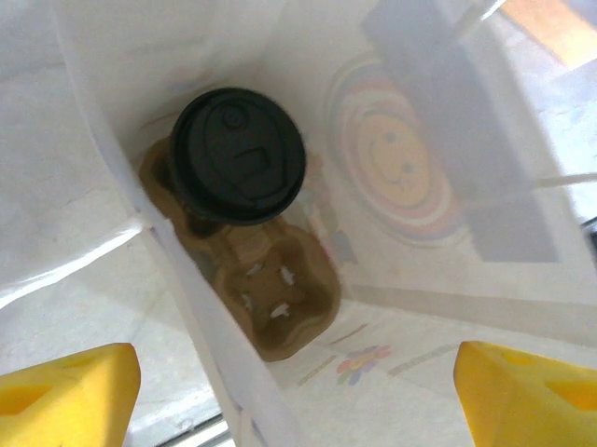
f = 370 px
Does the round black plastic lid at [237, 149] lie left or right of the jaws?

Easy: left.

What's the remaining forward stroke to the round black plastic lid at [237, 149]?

Close to 14.7 centimeters.

